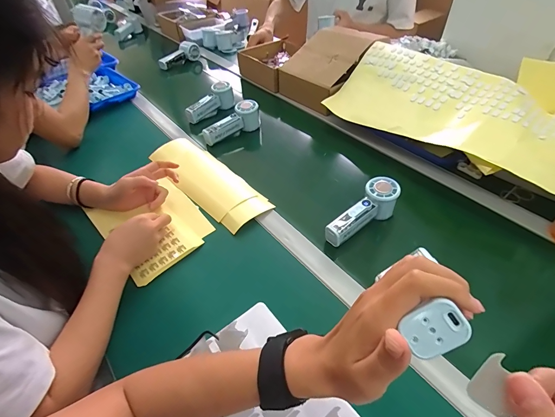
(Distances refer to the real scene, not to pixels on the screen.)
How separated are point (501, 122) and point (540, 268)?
279mm

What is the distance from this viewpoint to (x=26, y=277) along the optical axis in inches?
15.90

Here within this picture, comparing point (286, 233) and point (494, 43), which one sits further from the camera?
point (494, 43)

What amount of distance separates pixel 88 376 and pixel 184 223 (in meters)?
0.262

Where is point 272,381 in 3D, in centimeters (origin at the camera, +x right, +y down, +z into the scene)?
(-0.4, 14.5, 26.0)

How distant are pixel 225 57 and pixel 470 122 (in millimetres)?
928

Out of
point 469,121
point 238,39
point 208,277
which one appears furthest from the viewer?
point 238,39

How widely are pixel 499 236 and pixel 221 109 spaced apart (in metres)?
0.736

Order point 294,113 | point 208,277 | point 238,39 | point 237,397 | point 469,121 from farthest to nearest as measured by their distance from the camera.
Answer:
point 238,39 → point 294,113 → point 469,121 → point 208,277 → point 237,397

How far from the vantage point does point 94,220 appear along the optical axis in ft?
1.986

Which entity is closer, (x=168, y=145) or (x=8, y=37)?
(x=8, y=37)

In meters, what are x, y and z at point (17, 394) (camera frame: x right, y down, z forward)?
(-0.254, 0.181, 0.303)

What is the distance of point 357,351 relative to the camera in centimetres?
21.3

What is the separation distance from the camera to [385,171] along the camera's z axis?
797 mm

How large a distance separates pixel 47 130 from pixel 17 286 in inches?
19.11

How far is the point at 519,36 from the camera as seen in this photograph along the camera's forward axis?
0.683 meters

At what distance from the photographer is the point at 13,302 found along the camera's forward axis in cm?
35.1

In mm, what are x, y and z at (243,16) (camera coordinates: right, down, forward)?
(-157, -874, 1413)

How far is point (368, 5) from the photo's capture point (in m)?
1.119

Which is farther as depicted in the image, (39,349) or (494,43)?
(494,43)

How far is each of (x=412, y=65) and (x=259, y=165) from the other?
1.473ft

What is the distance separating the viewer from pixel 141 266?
50.1 centimetres

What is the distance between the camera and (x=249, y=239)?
54.9 centimetres
